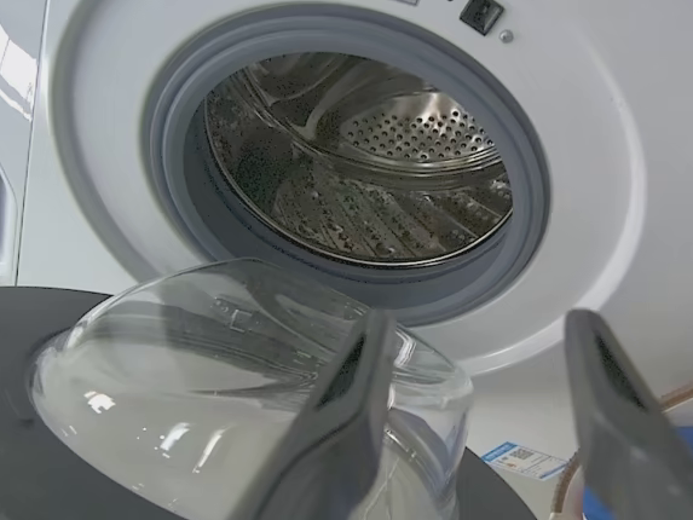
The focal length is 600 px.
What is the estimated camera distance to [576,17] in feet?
1.170

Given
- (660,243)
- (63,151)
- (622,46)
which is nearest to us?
(622,46)

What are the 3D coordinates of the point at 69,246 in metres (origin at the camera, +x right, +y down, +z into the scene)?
(-0.258, -0.012, 0.628)

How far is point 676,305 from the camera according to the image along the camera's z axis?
513mm

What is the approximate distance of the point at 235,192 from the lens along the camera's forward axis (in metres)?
0.657

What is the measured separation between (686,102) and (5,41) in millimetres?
479

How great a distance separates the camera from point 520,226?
0.500 m

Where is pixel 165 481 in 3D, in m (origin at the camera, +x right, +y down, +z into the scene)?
(-0.086, 0.107, 0.303)

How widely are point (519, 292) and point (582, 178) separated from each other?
0.147m

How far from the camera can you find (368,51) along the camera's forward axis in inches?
16.71

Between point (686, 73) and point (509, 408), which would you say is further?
point (509, 408)

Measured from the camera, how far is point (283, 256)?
2.207 feet

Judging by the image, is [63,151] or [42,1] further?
[63,151]

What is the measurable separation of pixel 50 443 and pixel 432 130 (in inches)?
27.94

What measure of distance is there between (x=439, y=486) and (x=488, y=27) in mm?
306

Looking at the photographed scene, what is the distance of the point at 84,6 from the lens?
444mm

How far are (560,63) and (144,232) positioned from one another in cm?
41.6

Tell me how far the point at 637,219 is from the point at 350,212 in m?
0.504

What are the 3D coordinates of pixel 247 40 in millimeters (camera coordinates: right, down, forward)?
(-66, -151, 441)

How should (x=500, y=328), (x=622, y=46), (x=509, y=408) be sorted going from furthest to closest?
(x=509, y=408) > (x=500, y=328) > (x=622, y=46)

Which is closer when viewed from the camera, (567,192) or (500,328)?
(567,192)

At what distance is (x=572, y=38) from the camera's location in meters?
0.382

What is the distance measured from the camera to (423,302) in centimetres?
63.2
